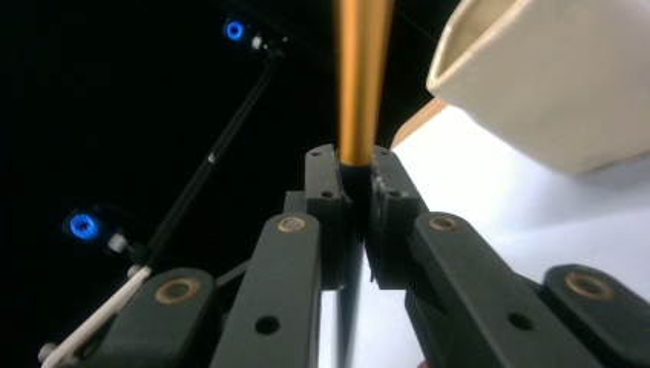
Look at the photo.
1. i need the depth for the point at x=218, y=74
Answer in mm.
It's roughly 1276 mm from the lens.
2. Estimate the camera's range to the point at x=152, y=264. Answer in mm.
It's roughly 1025 mm from the lens.
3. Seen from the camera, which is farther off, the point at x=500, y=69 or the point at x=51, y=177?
The more distant is the point at x=51, y=177.
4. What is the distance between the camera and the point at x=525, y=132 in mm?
I'd estimate 181 mm.
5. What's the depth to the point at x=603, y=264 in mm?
163 mm.
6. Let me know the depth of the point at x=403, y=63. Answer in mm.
Depth: 1365 mm.
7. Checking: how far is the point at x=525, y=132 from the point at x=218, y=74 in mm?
Looks like 1273 mm.
